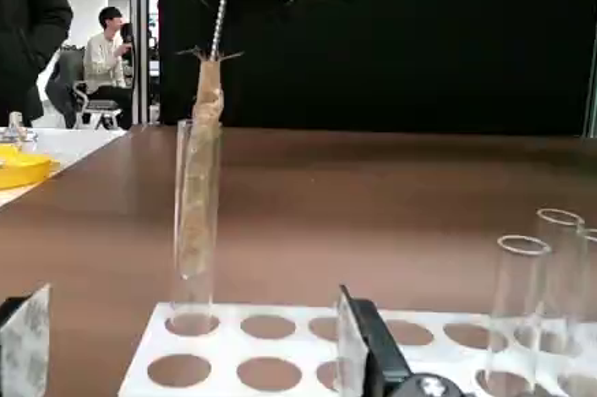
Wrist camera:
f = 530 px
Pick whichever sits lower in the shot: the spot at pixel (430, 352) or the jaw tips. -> the spot at pixel (430, 352)
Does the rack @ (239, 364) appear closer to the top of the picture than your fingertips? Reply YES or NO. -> NO
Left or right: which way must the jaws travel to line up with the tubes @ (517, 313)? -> right
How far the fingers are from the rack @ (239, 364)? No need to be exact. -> 0.06 meters
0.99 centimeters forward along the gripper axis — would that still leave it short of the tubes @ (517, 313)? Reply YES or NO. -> YES
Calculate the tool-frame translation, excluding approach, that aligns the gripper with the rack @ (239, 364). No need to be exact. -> right 0.01 meters and down 0.04 meters
